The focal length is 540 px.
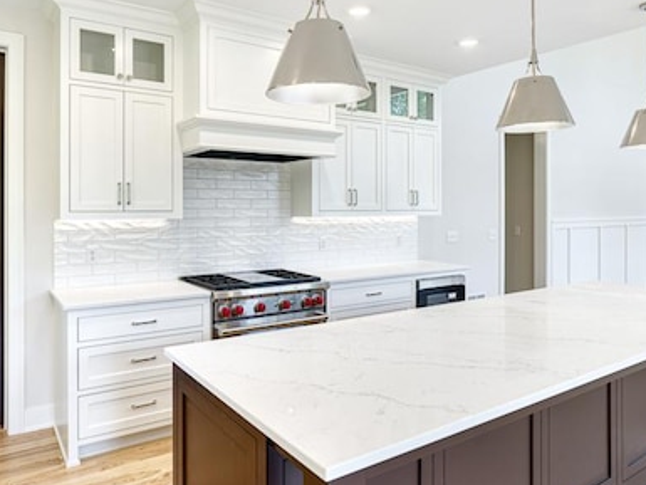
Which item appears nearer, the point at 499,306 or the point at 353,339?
the point at 353,339

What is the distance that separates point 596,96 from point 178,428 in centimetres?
674

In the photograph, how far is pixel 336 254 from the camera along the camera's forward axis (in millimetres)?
4473

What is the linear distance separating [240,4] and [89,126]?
114cm

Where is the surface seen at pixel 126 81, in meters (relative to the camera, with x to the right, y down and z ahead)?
(-1.18, -0.97, 3.15)

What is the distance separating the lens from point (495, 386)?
61.1 inches

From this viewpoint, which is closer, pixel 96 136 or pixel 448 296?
pixel 96 136

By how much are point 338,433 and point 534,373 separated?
740mm

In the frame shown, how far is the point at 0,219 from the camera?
3256 millimetres

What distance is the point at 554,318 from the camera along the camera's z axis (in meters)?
2.42

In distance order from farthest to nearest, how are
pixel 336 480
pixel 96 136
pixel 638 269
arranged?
pixel 638 269
pixel 96 136
pixel 336 480

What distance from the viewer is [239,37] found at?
3251 millimetres

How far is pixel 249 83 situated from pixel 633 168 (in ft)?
20.9

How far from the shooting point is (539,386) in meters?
1.55

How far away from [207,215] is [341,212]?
101 centimetres

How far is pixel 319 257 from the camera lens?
4.37 m

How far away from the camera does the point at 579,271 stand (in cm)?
668

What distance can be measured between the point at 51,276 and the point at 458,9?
9.93ft

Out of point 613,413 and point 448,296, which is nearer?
point 613,413

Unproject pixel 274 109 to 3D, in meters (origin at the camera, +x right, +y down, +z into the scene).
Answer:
(-0.31, -0.86, 3.39)

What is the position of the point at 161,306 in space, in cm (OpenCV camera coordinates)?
(-94, 36, 314)

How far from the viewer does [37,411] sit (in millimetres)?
3364

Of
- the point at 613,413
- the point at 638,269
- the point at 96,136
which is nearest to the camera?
the point at 613,413
